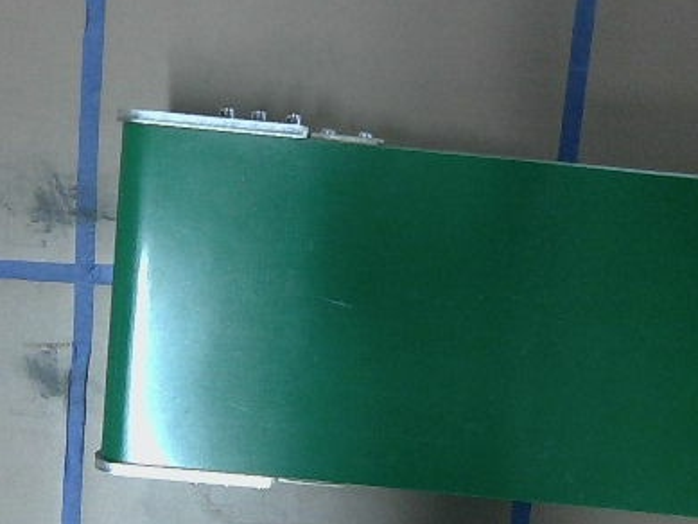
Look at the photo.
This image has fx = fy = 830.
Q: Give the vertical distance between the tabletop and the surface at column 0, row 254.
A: 0.0 cm
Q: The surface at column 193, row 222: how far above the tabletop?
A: 6.8 cm
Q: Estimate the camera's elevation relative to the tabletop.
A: 43.1 cm
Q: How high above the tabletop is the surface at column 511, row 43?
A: 0.0 cm
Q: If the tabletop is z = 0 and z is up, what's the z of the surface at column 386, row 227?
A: 6.7 cm
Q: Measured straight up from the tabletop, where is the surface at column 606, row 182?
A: 6.8 cm
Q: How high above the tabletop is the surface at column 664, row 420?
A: 6.8 cm
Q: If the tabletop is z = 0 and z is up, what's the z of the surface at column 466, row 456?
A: 6.9 cm
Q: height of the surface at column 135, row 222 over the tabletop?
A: 6.9 cm
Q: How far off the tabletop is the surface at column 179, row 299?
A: 6.8 cm
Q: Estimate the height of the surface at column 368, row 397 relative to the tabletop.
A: 6.8 cm
